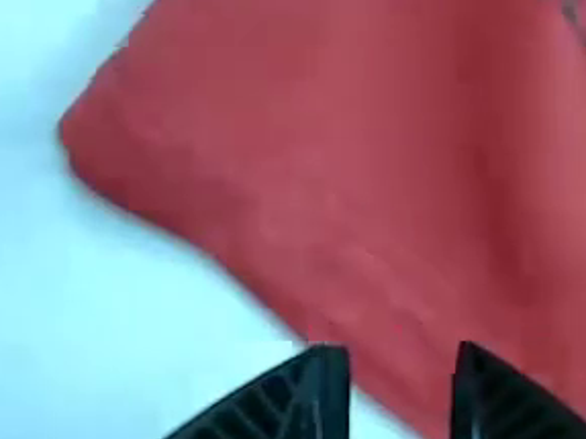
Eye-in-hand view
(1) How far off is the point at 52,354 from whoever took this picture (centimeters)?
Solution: 20.2 centimeters
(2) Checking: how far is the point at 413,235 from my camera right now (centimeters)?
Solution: 19.0 centimeters
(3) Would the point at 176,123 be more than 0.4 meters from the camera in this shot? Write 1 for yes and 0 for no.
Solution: 0
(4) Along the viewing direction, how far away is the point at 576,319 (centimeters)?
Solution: 19.7 centimeters
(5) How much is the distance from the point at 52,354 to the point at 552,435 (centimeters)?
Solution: 12.6 centimeters
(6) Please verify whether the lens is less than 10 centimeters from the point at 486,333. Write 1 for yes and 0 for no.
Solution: 0
